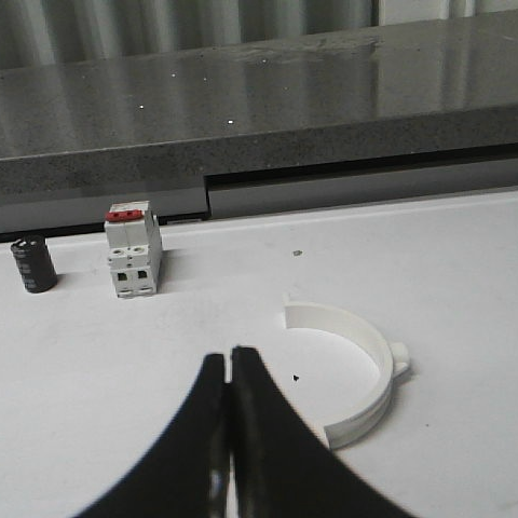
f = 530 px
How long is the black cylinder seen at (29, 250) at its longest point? ~5.2cm
